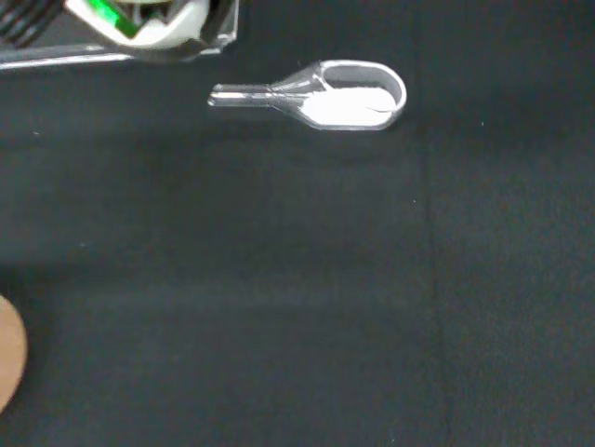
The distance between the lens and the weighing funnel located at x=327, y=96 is 316 millimeters.
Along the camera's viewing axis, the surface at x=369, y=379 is 246 millimeters out.
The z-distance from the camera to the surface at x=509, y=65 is 320 millimeters.
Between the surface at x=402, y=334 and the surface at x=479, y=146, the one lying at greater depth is the surface at x=479, y=146.
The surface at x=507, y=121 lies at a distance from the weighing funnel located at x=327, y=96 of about 96 millimeters.
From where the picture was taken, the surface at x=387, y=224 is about 277 millimeters away.
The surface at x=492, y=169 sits 287 millimeters from the camera.
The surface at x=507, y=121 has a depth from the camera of 302 millimeters.
